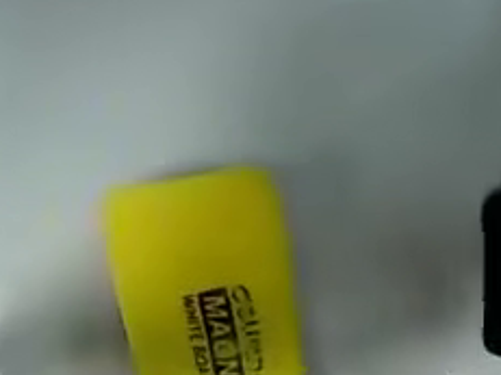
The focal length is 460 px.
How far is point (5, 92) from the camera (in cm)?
14.4
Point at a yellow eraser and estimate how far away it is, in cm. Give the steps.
Pixel: (198, 241)
Opposite edges: (135, 365), (298, 327)
Size in the image = √((298 - 135)² + (365 - 327)²) = 167 px
True size ≈ 4.8 cm
Depth = focal length · true size / size in the image = 460 · 4.8 / 167 = 13.2 cm
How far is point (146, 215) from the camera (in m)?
0.127
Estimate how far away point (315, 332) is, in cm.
15.2
